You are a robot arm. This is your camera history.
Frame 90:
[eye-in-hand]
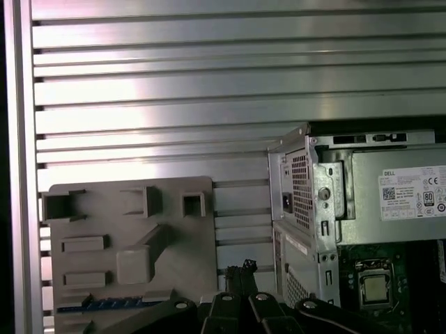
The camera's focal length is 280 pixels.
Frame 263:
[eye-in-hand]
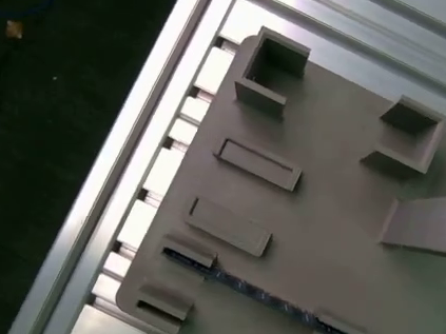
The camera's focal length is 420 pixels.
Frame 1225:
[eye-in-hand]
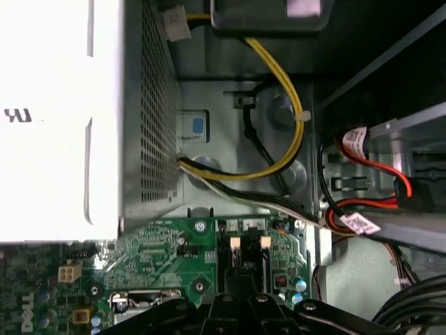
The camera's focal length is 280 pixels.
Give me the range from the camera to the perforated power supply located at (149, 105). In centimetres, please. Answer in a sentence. The camera depth at the perforated power supply located at (149, 105) is 9.9 centimetres.
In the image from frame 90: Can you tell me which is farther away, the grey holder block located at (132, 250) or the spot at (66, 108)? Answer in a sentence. Between the grey holder block located at (132, 250) and the spot at (66, 108), the more distant from the lens is the spot at (66, 108).
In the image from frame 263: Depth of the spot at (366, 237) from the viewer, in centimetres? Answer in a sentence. The camera's distance to the spot at (366, 237) comes out to 27.2 centimetres.
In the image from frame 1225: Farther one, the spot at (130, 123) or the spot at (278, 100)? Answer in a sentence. Of the spot at (130, 123) and the spot at (278, 100), the camera is farther from the spot at (278, 100).
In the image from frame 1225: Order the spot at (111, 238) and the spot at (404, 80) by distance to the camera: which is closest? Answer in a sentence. Of the spot at (404, 80) and the spot at (111, 238), the one nearer the lens is the spot at (111, 238).
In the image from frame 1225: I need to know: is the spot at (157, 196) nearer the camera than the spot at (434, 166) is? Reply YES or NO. YES
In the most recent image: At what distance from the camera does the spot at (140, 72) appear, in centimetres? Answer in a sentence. The camera sees the spot at (140, 72) at a depth of 8.4 centimetres.
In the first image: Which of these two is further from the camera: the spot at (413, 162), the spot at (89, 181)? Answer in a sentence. Comparing the spot at (413, 162) with the spot at (89, 181), the object at greater depth is the spot at (89, 181).
